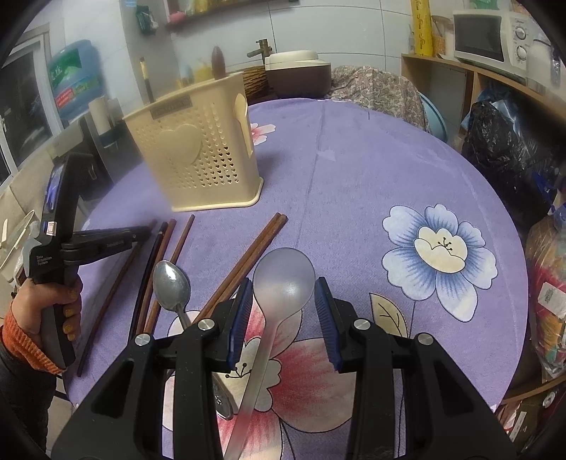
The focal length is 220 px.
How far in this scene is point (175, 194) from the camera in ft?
0.87

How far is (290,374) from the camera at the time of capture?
13.0cm

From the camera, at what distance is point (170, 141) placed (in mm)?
202

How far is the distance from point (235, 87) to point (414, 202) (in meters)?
0.24

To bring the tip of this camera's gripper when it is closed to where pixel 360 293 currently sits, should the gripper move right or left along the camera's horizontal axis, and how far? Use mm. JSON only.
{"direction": "right", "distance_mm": 62}

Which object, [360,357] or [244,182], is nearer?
[360,357]

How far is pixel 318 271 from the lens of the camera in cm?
18.9

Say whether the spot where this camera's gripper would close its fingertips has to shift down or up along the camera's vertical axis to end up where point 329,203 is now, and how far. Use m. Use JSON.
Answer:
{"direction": "up", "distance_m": 0.066}

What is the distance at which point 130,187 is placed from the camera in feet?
1.26

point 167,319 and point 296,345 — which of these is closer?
point 296,345

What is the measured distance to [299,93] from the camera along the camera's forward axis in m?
0.66

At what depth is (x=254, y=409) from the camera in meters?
0.11

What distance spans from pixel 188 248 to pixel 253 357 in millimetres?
145

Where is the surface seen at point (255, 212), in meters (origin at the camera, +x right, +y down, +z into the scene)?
(-0.033, -0.019, 0.257)

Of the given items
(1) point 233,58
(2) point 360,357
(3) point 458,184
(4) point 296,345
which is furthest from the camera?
(1) point 233,58

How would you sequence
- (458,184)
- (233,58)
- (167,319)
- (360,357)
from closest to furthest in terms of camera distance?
(360,357)
(167,319)
(458,184)
(233,58)

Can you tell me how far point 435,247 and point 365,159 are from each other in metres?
0.18

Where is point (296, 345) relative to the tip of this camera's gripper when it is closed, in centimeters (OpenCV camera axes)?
(0.9, 5.1, 1.6)

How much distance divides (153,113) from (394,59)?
4.184 feet

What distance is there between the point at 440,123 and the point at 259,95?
0.82 meters

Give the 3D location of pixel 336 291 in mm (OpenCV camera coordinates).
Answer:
(44, 52, 173)

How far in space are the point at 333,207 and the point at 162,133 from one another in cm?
21.0

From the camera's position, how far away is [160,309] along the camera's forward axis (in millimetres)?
179

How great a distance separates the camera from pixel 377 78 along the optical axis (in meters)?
0.58

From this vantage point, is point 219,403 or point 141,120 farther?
point 141,120

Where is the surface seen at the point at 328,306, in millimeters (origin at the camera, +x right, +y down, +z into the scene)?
(20, 35, 92)

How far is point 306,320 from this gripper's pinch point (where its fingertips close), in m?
0.05
